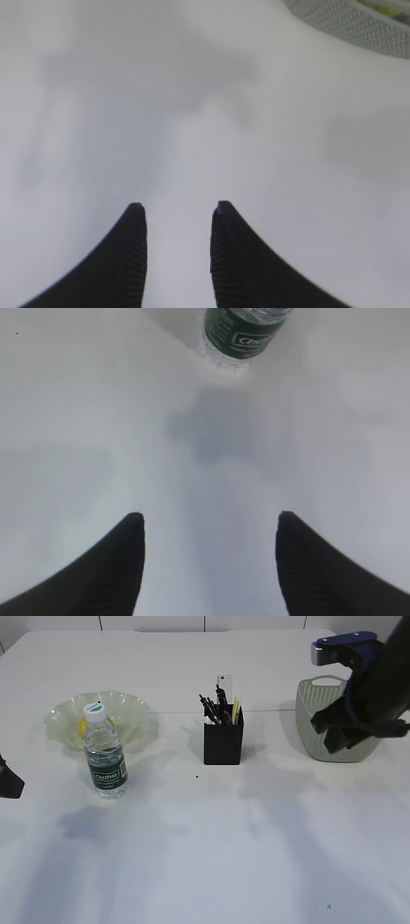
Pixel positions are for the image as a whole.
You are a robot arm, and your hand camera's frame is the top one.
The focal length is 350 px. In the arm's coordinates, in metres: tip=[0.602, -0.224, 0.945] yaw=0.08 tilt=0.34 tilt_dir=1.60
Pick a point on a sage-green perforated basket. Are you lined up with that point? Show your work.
Sage-green perforated basket: pixel (339, 10)
Spot straight below the gripper: (169, 152)
Offset right in the picture ≈ 0.107 m
Offset up in the picture ≈ 0.096 m
Picture right, in the arm's axes = (cos(yaw), sin(yaw)) = (cos(0.08), sin(0.08)) = (0.997, 0.080)
Picture up, in the arm's axes = (-sin(yaw), cos(yaw)) = (-0.080, 0.997)
Move = offset right × picture right + offset up × picture up = 0.107 × (0.997, 0.080) + 0.096 × (-0.080, 0.997) = (0.099, 0.104) m
Goal = tip + move = (0.602, -0.224) + (0.099, 0.104) = (0.701, -0.120) m
Length of the move = √(0.099² + 0.104²) = 0.144 m
Lined up (within 0.02 m)? 0.144 ≥ 0.02, so no
